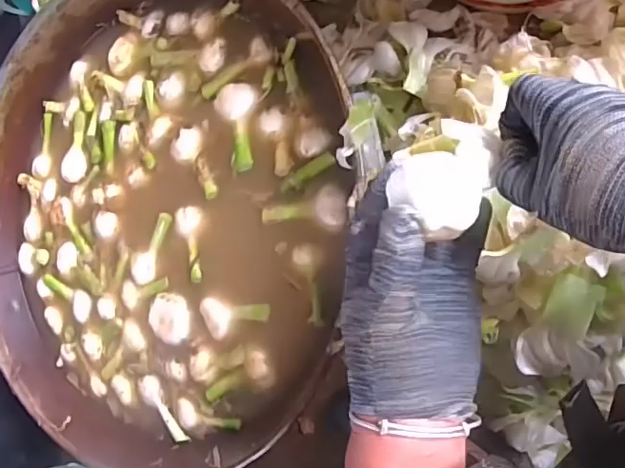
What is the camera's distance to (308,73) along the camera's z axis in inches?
24.27

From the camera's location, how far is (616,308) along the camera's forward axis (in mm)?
490

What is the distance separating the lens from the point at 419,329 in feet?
0.954

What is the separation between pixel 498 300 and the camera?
20.91 inches

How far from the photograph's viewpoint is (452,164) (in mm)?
303

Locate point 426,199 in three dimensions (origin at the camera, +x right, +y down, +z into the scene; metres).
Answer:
(0.057, -0.018, 0.292)

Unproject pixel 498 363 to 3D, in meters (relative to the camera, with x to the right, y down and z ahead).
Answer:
(0.185, 0.131, 0.558)

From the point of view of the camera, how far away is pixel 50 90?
2.585 feet

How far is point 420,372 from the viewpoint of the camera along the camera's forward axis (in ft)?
0.941

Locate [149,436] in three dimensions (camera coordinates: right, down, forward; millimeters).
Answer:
(-231, 261, 740)

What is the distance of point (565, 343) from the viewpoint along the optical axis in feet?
1.639

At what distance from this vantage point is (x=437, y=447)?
299 mm
